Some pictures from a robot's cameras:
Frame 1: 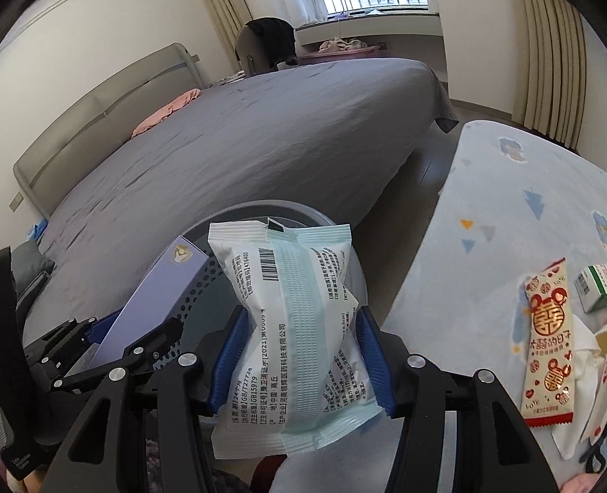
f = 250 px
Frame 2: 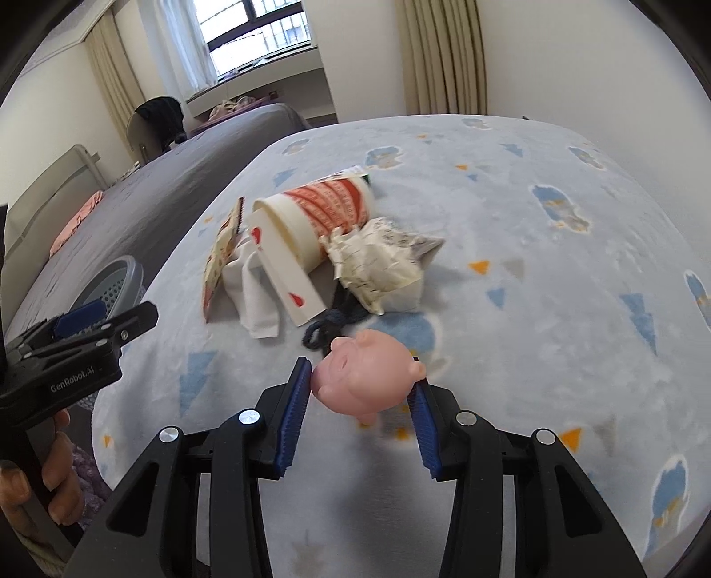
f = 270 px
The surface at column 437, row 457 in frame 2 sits 6.4 centimetres from the camera.
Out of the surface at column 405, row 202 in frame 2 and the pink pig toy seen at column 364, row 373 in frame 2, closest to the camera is the pink pig toy seen at column 364, row 373 in frame 2.
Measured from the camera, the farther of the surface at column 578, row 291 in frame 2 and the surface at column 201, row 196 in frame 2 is the surface at column 201, row 196 in frame 2.
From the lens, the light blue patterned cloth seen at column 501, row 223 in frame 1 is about 19.9 centimetres away.
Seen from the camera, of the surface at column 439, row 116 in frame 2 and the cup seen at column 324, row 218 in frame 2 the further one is the surface at column 439, row 116 in frame 2.
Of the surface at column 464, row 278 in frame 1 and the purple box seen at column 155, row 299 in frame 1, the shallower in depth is the purple box seen at column 155, row 299 in frame 1.
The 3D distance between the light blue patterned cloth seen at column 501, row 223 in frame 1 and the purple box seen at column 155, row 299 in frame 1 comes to 32.5 centimetres.
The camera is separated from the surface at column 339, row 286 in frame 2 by 18.8 centimetres.
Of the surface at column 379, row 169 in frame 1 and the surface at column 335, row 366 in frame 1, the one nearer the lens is the surface at column 335, row 366 in frame 1.
